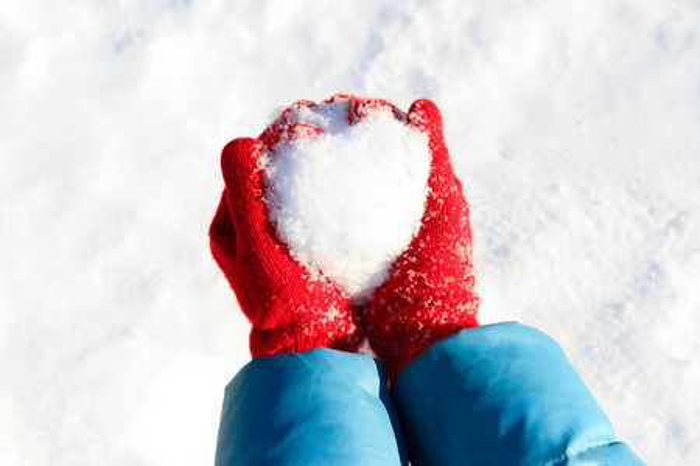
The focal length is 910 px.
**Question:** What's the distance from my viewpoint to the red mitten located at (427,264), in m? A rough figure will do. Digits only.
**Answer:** 0.54

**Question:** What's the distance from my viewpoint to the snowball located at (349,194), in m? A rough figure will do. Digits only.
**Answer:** 0.53

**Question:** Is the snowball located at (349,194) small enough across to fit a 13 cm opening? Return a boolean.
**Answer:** True

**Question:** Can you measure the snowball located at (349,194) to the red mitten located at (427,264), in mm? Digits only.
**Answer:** 62

